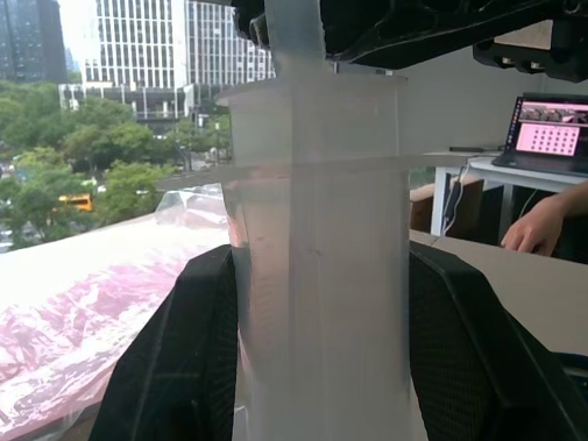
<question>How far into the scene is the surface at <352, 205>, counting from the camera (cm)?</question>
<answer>Close to 8.4 cm.</answer>
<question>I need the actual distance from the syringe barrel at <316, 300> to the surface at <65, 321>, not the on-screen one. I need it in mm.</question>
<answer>The distance is about 333 mm.</answer>
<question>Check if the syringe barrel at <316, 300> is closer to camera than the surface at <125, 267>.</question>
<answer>yes</answer>
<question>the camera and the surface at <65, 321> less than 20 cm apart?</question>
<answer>no</answer>
